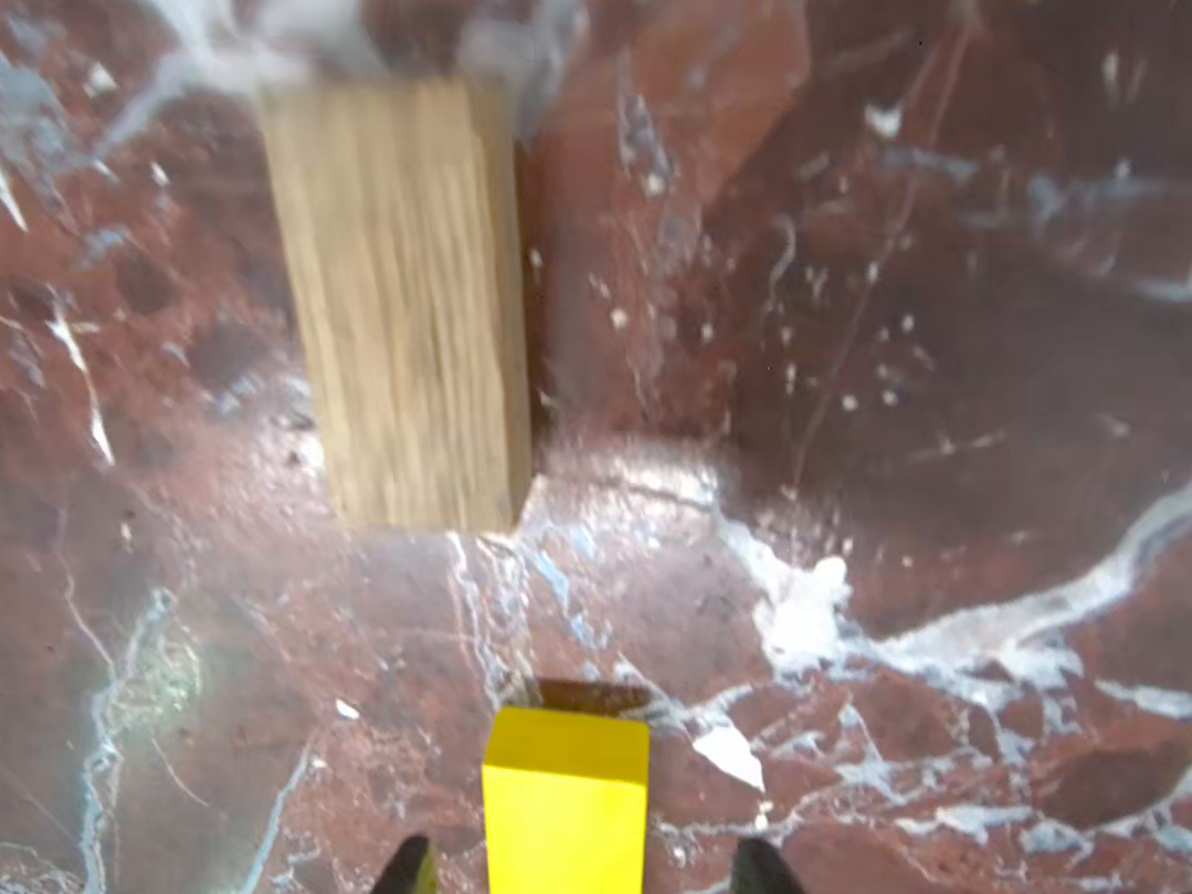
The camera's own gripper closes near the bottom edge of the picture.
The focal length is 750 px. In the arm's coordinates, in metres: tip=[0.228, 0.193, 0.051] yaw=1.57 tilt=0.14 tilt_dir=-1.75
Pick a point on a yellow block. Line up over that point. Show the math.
Yellow block: pixel (563, 763)
Where the gripper would land: (621, 624)
Error right in the picture ≈ -0.009 m
Error up in the picture ≈ -0.021 m
Picture right, in the arm's axes = (cos(yaw), sin(yaw)) = (cos(1.57), sin(1.57)) = (0.001, 1.000)
Picture up, in the arm's axes = (-sin(yaw), cos(yaw)) = (-1.000, 0.001)
Move = error right × picture right + error up × picture up = -0.009 × (0.001, 1.000) + (-0.021) × (-1.000, 0.001) = (0.021, -0.009) m
Target = tip + move = (0.228, 0.193) + (0.021, -0.009) = (0.249, 0.184) m
Distance to move = √(0.021² + (-0.009)²) = 0.023 m
Lined up before the move (within 0.02 m)? 0.023 ≥ 0.02, so no
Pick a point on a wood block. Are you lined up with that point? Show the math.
Wood block: pixel (394, 159)
Where the gripper would land: (621, 624)
Error right in the picture ≈ -0.030 m
Error up in the picture ≈ 0.076 m
Picture right, in the arm's axes = (cos(yaw), sin(yaw)) = (cos(1.57), sin(1.57)) = (0.001, 1.000)
Picture up, in the arm's axes = (-sin(yaw), cos(yaw)) = (-1.000, 0.001)
Move = error right × picture right + error up × picture up = -0.030 × (0.001, 1.000) + 0.076 × (-1.000, 0.001) = (-0.076, -0.030) m
Target = tip + move = (0.228, 0.193) + (-0.076, -0.030) = (0.152, 0.163) m
Distance to move = √((-0.076)² + (-0.030)²) = 0.082 m
Lined up (within 0.02 m)? 0.082 ≥ 0.02, so no
